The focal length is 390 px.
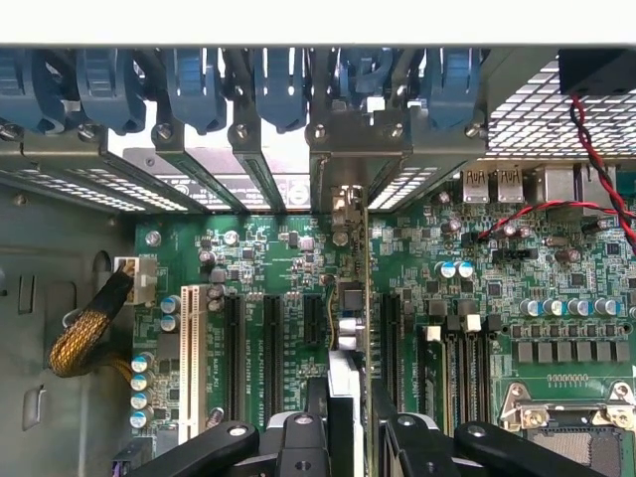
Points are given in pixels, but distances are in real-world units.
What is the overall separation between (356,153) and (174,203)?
0.109 metres

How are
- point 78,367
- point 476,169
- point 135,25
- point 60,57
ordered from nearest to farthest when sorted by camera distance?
point 135,25, point 60,57, point 78,367, point 476,169

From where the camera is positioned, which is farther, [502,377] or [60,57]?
[502,377]

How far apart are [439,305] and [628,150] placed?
0.357 feet

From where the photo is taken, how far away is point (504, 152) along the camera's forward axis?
17.1cm

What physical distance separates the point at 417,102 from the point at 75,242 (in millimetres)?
152

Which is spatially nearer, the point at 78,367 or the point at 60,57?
the point at 60,57

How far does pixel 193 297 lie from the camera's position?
194 millimetres

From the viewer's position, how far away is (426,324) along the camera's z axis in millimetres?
207

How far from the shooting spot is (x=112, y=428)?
0.640ft

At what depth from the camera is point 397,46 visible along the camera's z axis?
0.204ft

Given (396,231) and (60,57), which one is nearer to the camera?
(60,57)

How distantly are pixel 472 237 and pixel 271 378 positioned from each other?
12.7 cm

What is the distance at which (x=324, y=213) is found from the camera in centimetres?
21.0

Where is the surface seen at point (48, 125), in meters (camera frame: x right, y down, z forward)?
(-0.067, -0.029, 0.096)

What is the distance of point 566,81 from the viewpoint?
0.085 metres

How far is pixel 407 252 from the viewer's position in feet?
0.690

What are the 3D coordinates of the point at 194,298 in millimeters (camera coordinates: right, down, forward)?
(-61, 28, 194)

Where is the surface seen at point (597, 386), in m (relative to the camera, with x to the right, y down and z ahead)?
(0.149, 0.076, 0.205)

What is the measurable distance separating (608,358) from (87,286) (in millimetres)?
260

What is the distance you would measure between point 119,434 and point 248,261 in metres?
0.111

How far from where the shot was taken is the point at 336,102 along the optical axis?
101 mm

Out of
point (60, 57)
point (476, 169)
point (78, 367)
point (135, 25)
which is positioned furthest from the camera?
point (476, 169)
